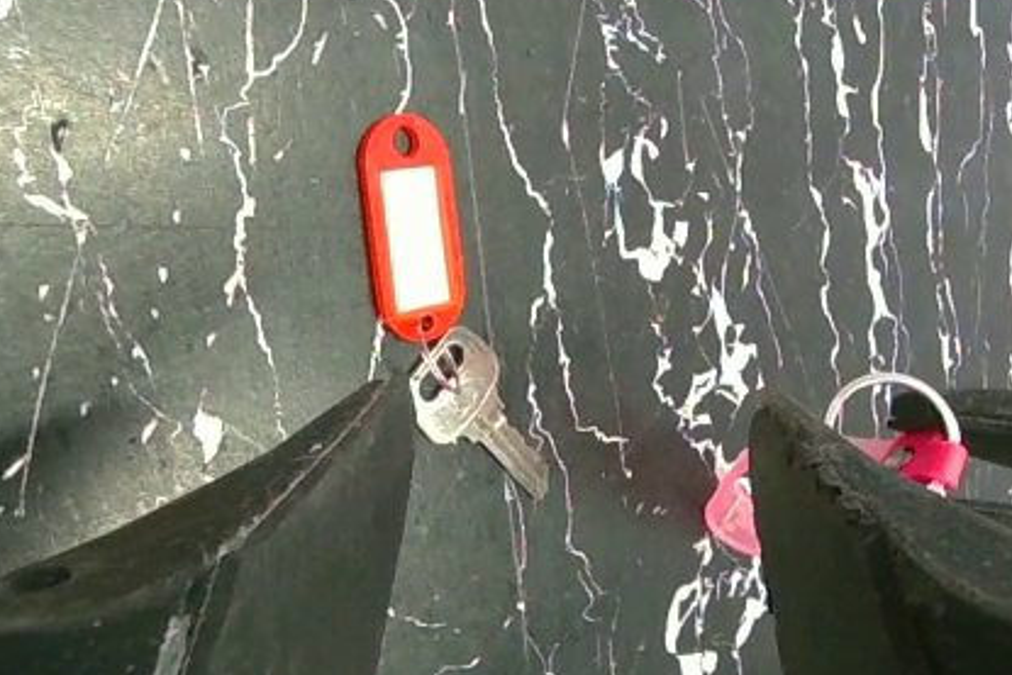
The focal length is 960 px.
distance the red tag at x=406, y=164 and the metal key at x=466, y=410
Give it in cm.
As the crow flies, the red tag at x=406, y=164 to the metal key at x=466, y=410 is 5.8 cm.

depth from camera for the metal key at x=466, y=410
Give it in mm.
From the lens, the metal key at x=466, y=410 is about 219 mm away.

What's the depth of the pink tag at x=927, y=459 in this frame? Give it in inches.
Measured from the camera, the pink tag at x=927, y=459 is 8.4 in away.

